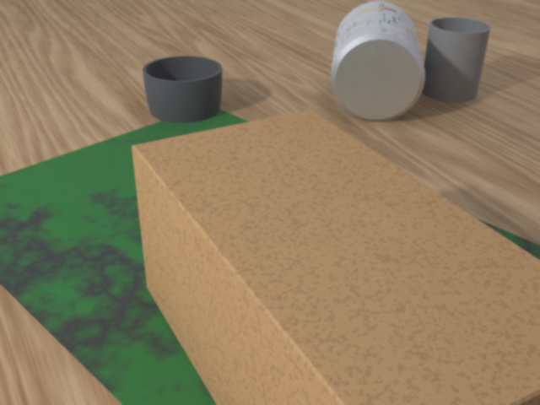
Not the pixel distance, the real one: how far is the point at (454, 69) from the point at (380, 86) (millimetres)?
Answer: 86mm.
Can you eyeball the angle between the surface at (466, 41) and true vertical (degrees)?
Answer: 0°.
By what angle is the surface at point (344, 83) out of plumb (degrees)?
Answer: 0°.
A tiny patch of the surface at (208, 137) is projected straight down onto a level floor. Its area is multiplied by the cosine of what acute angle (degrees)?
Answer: 0°.
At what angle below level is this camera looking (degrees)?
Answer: 31°.
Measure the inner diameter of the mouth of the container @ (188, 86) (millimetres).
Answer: 60mm.
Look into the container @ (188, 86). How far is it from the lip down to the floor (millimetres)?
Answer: 32mm.
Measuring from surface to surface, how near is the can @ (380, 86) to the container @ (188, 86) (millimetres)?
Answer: 89mm.
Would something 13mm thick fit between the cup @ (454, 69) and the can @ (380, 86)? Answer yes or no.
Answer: No.
